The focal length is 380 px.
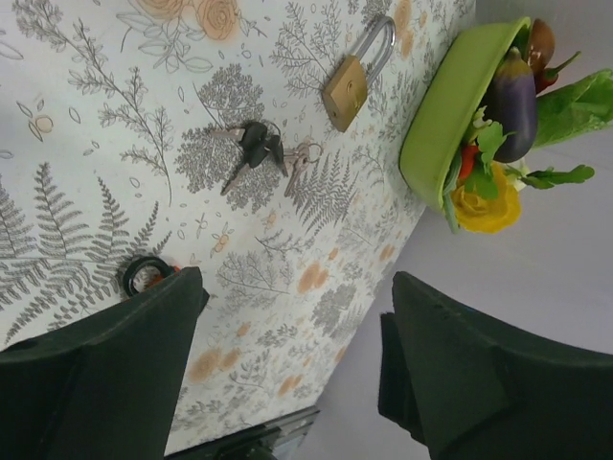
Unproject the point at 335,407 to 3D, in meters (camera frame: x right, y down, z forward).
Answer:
(0.081, 0.385, 0.826)

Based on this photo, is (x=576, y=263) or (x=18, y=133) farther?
(x=576, y=263)

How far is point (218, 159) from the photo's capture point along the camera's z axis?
10.62 inches

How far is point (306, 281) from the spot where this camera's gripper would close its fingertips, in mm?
339

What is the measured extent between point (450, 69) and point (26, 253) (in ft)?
1.743

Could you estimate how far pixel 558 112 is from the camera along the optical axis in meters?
0.530

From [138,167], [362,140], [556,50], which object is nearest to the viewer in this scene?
[138,167]

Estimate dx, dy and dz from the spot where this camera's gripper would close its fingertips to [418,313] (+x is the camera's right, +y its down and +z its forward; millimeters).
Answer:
(39, 8, -30)

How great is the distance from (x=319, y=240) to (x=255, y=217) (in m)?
0.144

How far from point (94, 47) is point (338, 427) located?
2.755 ft

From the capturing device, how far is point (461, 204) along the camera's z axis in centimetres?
65.3

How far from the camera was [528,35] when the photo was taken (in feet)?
1.678

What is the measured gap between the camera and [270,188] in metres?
0.336

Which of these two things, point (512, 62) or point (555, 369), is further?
point (512, 62)

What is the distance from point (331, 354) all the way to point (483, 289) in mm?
342

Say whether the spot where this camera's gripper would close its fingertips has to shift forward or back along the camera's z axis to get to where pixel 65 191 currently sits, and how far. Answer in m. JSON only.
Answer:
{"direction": "forward", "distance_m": 0.043}

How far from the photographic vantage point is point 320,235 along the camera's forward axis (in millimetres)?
459

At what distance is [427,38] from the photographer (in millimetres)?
462

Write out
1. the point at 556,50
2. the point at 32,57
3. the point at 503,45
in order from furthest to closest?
the point at 556,50
the point at 503,45
the point at 32,57

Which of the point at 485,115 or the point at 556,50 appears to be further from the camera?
the point at 556,50

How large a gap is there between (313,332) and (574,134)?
1.595 ft

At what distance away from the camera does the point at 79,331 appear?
0.085 metres

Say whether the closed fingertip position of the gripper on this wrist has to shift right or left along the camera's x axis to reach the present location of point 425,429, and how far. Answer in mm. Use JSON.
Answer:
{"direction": "right", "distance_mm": 40}

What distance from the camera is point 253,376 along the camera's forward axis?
1.580 ft

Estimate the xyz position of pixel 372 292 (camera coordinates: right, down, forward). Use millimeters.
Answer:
(152, 123, 782)

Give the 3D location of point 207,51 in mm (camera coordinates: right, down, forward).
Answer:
(-55, -109, 223)

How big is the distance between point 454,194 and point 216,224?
48.6 centimetres
